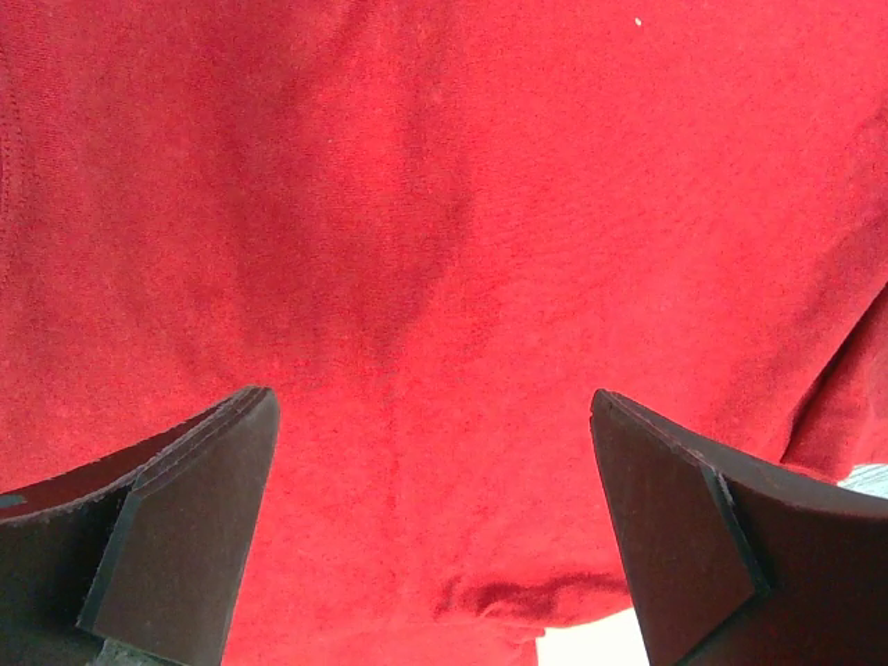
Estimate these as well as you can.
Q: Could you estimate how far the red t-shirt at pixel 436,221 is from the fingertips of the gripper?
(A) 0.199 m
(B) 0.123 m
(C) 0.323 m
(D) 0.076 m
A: D
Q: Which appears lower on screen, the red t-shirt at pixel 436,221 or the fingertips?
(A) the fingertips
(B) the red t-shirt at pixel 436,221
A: A
